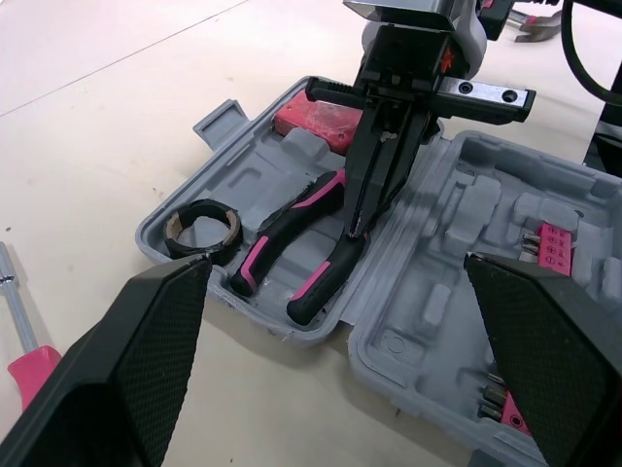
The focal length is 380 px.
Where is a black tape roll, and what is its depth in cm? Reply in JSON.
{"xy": [221, 252], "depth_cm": 20.1}
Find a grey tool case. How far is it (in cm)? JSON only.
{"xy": [480, 190], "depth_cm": 23.5}
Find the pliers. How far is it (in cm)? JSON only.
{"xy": [321, 199], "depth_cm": 22.0}
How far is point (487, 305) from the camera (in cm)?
9.3
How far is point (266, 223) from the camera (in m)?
0.217
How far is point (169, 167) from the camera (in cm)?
26.7
